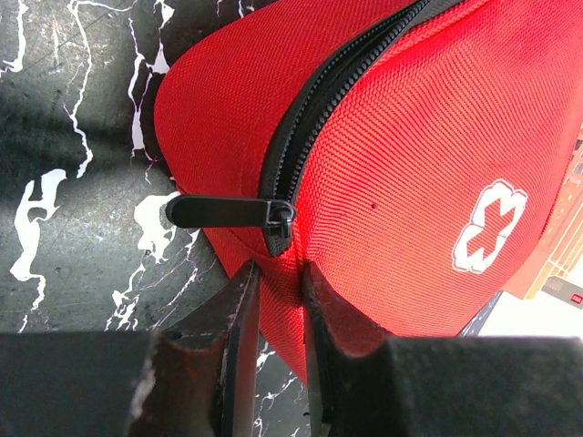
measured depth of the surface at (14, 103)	127mm.
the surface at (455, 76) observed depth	141mm.
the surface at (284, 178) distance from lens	110mm.
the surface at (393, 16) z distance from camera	117mm.
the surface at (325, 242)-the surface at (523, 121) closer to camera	The surface at (325, 242).
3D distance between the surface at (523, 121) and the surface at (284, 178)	144mm.
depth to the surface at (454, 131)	154mm.
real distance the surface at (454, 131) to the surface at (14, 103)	173mm.
